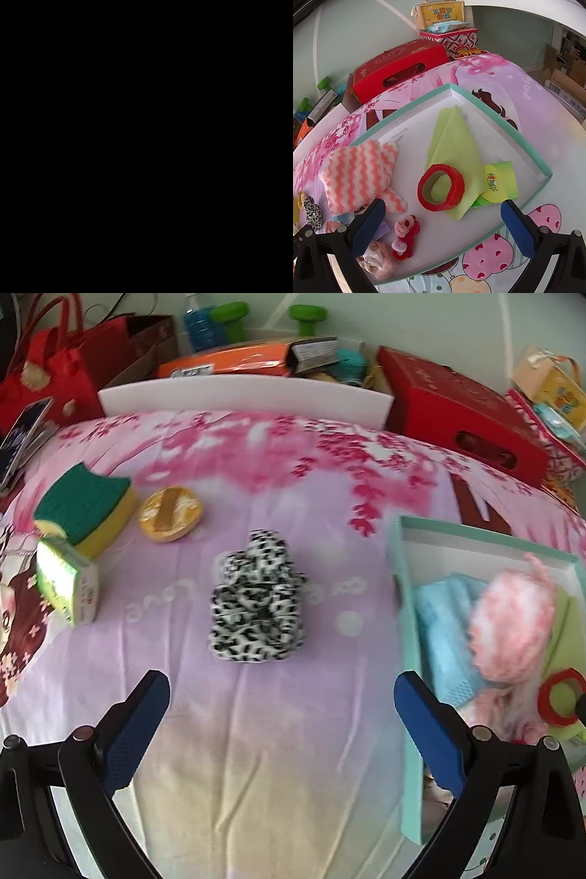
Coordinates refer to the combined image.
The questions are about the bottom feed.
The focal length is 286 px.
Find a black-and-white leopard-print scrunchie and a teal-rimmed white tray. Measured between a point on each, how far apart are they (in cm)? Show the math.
Black-and-white leopard-print scrunchie: pixel (258, 602), depth ~ 17.0 cm
Teal-rimmed white tray: pixel (402, 595), depth ~ 18.1 cm
Offset in the image plane ~ 9.6 cm
Depth offset = 18.1 - 17.0 = 1.1 cm
Distance = sqrt(offset in the image plane**2 + depth offset**2) = sqrt(9.6**2 + 1.1**2) = 9.7 cm
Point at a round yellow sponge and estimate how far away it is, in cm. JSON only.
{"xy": [171, 512], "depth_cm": 20.2}
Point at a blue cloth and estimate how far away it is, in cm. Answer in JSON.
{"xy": [443, 618], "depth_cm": 15.4}
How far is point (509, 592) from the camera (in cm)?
12.4
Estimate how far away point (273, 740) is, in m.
0.157
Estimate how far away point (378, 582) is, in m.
0.206
